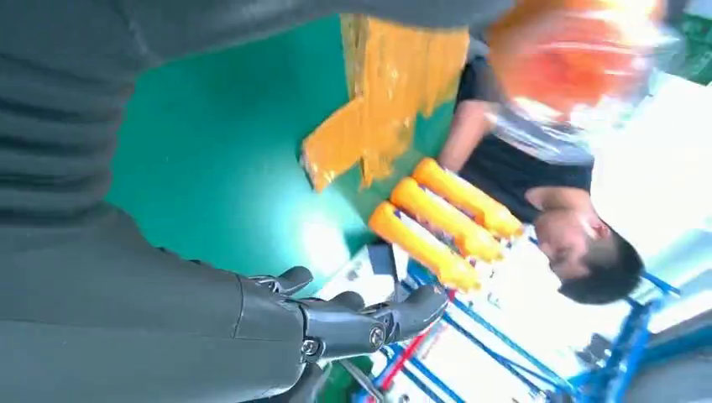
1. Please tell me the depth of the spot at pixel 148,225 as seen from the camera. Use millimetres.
approx. 373 mm
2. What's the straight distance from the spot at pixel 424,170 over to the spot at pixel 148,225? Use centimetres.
approx. 67.1 cm
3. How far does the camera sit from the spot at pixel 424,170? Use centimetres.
approx. 91.2 cm
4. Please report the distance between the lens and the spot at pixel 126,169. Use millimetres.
approx. 320 mm
